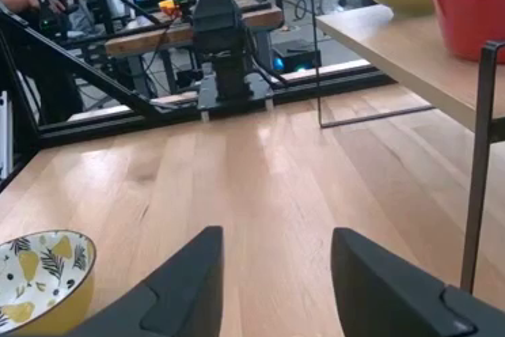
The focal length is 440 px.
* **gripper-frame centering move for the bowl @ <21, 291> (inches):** left: 8 / down: 6
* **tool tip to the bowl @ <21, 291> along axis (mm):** 216
